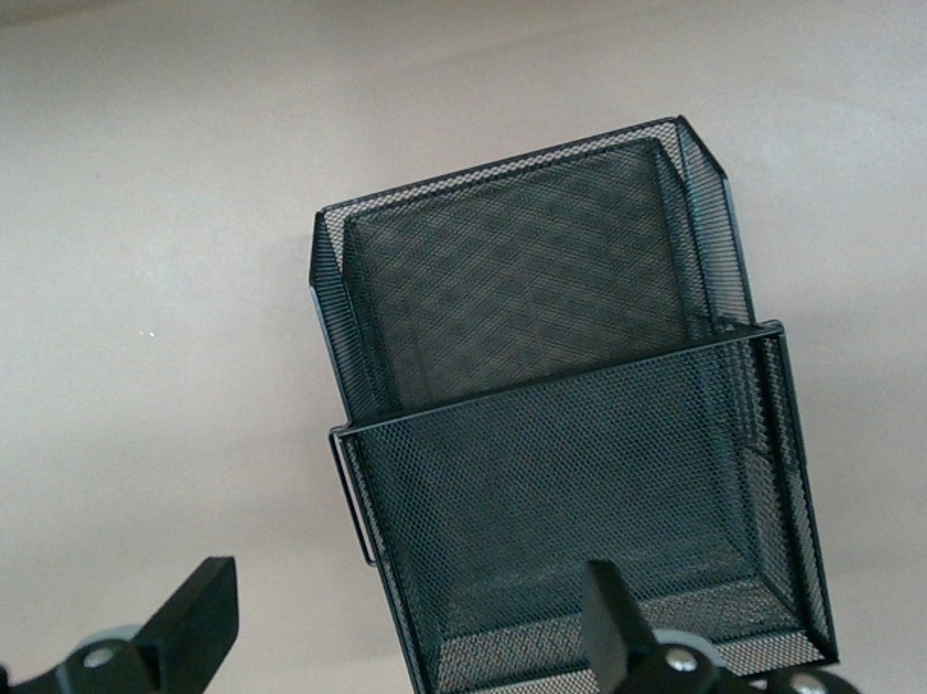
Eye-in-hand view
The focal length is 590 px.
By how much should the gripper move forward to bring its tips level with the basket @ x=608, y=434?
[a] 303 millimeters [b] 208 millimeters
a

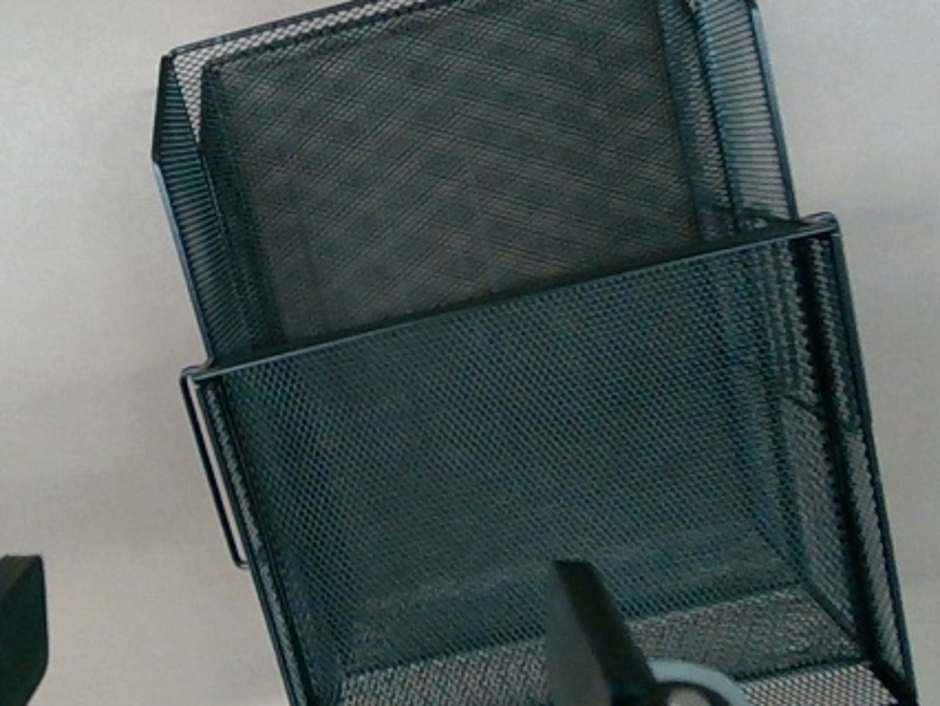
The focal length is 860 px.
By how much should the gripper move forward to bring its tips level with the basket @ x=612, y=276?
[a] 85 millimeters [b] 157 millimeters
b

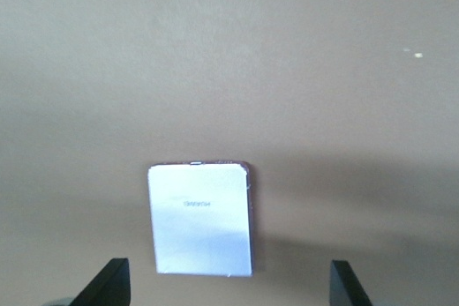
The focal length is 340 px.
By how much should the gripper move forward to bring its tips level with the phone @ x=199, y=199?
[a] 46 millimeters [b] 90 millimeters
b

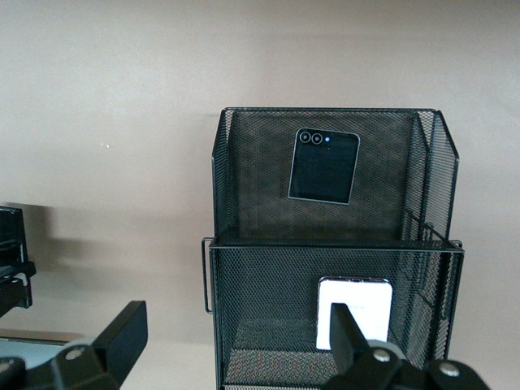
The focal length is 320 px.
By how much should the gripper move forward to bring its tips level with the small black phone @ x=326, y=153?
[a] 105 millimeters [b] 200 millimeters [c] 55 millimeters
b

